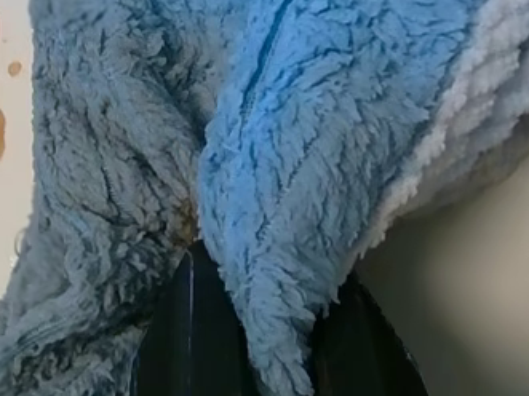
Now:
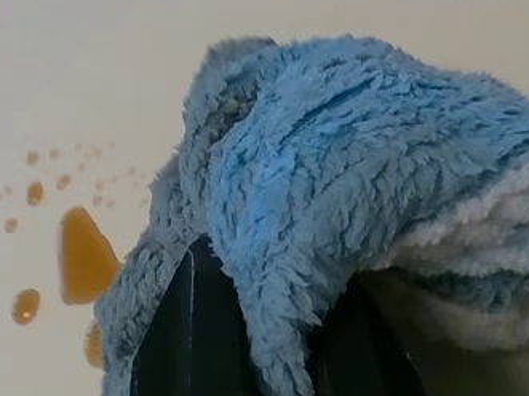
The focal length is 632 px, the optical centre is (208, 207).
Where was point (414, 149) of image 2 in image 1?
moved
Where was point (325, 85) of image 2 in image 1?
moved
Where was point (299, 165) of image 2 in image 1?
moved
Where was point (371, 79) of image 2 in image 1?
moved
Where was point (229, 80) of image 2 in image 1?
moved
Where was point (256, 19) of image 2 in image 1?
out of view
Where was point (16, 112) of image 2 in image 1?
out of view
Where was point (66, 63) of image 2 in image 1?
out of view
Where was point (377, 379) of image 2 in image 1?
on the gripper
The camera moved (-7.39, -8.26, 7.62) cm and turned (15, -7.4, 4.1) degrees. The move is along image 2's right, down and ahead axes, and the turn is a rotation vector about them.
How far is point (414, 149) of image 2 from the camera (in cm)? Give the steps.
In image 1: it moved, so can't triangulate
Depth ≈ 9.7 cm
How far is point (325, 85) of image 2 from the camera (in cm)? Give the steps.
In image 1: it moved, so can't triangulate
Depth ≈ 10.6 cm
